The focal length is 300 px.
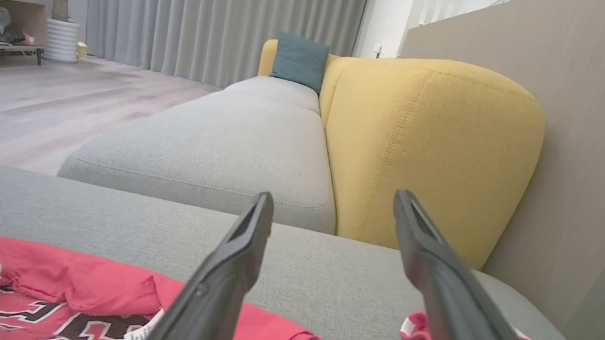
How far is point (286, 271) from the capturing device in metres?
0.341

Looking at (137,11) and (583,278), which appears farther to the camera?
(137,11)

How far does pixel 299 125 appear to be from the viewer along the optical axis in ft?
3.683

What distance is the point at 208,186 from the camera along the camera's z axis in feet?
1.966

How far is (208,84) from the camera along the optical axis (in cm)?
365.5

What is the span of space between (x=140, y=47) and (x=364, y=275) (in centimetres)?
402.7

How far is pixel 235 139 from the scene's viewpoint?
2.543ft

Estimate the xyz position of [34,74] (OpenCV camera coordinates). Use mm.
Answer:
(-1981, -703, 2324)

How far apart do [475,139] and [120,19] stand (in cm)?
410.6

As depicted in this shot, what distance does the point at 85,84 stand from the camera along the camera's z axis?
7.803 feet

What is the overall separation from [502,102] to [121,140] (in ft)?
2.409

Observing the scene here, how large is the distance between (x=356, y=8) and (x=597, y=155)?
11.185ft

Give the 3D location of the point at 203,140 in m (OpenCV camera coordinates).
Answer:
(-0.229, -0.068, 0.723)

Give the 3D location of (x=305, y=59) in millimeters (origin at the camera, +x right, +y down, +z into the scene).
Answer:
(32, -956, 2624)

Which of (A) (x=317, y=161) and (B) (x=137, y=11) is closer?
(A) (x=317, y=161)

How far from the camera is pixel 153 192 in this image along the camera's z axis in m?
0.585

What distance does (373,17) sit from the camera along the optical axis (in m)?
2.719

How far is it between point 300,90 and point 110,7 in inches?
106.43

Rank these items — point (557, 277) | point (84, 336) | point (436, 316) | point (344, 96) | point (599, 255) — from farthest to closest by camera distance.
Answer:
point (344, 96)
point (557, 277)
point (599, 255)
point (84, 336)
point (436, 316)

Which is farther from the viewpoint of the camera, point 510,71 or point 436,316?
point 510,71

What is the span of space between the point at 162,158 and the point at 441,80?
1.800 ft

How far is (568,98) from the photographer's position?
0.498m

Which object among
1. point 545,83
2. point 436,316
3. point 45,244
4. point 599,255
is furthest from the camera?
point 545,83
